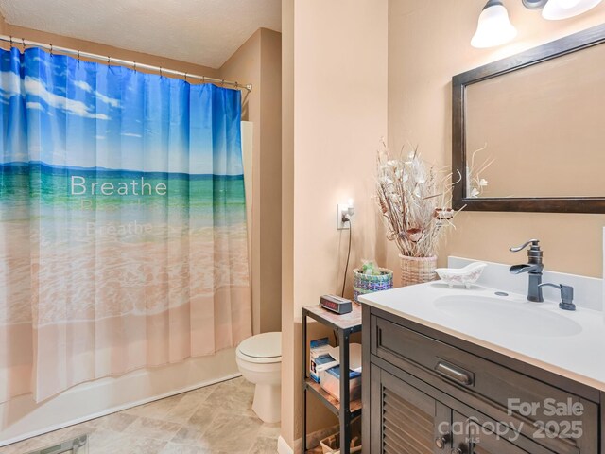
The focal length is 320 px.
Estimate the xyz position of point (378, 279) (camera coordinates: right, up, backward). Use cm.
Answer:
(35, -24, -148)

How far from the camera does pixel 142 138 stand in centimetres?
210

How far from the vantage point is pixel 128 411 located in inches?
79.6

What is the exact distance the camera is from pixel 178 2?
79.7 inches

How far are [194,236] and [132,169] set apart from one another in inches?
22.7

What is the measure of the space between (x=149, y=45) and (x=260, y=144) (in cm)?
122

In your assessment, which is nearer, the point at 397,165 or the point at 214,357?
the point at 397,165

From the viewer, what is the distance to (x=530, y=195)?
120 cm

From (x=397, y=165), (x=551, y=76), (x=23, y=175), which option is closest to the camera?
(x=551, y=76)

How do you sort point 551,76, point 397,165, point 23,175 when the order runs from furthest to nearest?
point 23,175
point 397,165
point 551,76

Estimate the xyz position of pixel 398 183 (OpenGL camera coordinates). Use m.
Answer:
(0.43, 0.19, -1.46)

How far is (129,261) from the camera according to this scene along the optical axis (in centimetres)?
208

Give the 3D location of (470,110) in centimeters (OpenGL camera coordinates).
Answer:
(72, 50, -139)

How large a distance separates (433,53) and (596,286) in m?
1.18

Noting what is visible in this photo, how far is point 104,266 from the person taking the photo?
79.1 inches

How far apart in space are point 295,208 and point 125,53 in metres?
2.24

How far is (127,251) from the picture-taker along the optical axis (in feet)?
6.80

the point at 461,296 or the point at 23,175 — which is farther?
the point at 23,175

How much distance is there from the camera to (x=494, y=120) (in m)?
1.31

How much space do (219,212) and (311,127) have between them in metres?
1.06

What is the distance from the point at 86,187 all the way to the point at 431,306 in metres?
2.01

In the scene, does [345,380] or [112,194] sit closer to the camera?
[345,380]

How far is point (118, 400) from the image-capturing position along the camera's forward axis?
2.04 m
